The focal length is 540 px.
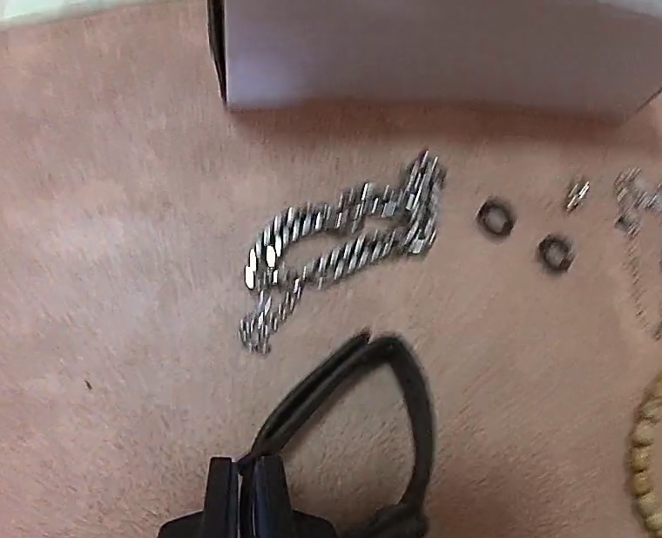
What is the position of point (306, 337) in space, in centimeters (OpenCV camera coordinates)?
(-0.8, 2.1, 16.3)

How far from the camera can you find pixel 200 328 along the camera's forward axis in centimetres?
15.8

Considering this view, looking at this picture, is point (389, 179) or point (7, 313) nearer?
point (7, 313)

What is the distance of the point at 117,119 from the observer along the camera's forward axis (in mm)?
174

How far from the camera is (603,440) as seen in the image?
0.172 m

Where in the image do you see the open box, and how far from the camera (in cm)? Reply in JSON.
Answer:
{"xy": [428, 37], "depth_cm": 16.1}

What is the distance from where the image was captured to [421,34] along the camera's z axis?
0.160 m

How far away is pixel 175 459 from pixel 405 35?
149 mm

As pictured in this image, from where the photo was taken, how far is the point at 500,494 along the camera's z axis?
15.9 centimetres

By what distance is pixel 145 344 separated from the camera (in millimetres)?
154

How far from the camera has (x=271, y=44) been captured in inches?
6.15

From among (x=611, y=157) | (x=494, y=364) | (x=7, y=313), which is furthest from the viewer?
(x=611, y=157)

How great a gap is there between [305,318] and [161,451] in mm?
59

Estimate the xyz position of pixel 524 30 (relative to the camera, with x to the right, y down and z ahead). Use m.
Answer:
(0.067, -0.080, 0.159)

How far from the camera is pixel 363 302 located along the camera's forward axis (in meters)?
0.169

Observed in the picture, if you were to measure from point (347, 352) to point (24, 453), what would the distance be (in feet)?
0.346

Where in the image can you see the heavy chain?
(341, 246)

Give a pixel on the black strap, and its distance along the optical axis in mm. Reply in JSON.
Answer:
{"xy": [398, 429], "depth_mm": 160}

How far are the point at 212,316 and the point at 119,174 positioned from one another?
5.9cm

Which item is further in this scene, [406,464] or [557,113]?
[557,113]
